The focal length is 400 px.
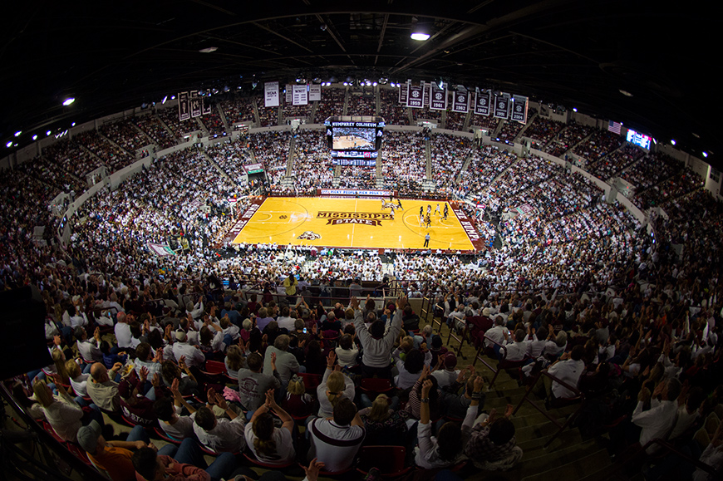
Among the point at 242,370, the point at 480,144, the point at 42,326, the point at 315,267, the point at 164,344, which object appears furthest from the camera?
the point at 480,144

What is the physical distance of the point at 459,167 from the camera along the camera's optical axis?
50406 millimetres

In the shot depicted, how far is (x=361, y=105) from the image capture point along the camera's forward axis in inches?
2298

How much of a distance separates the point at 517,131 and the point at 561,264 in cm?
2894

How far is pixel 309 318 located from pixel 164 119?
4771cm

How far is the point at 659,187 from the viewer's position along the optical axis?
32.8m

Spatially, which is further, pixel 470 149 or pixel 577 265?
pixel 470 149

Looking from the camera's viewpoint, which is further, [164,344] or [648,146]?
[648,146]

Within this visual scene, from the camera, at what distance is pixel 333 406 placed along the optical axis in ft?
17.1

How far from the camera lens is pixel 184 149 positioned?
48.8m

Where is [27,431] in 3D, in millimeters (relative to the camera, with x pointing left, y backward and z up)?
(3742, -4492, -2143)

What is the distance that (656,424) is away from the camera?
579 cm

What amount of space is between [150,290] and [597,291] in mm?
20028

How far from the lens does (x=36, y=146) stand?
33625 millimetres

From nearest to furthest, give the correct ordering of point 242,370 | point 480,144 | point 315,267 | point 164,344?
point 242,370, point 164,344, point 315,267, point 480,144

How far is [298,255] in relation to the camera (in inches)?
1331

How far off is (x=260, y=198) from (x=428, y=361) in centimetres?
4244

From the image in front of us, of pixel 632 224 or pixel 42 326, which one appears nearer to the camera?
pixel 42 326

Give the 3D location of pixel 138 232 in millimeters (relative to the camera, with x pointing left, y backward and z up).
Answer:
(18312, -32875, 682)

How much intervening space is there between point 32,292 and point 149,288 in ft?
41.0

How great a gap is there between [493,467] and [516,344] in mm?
4327

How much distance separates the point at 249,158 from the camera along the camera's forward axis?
51.1 meters

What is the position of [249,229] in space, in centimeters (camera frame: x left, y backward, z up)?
(1099, -3938, 106)
